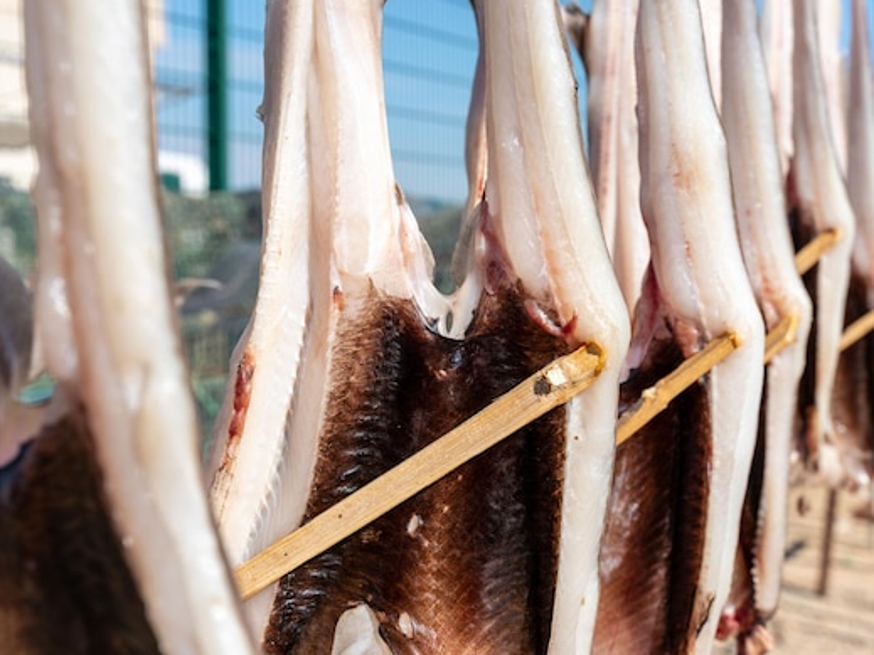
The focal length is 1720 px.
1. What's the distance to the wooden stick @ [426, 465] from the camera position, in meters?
0.797m.
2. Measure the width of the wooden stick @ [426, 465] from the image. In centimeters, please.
1.5cm.
